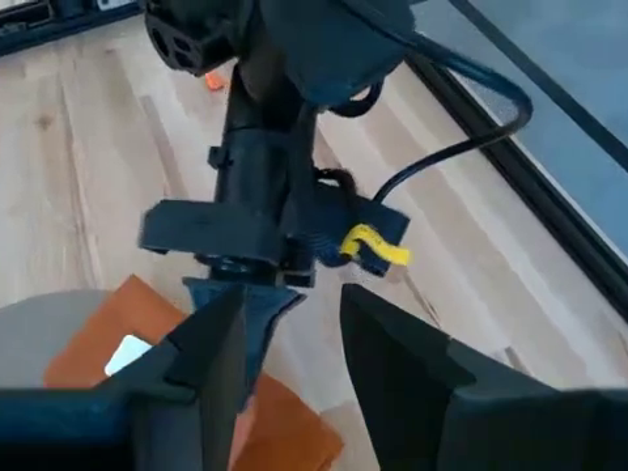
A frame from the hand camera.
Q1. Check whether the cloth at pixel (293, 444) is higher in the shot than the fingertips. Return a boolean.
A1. false

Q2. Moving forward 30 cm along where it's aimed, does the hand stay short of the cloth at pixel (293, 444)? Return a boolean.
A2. false

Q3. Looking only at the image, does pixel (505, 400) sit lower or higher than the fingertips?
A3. lower

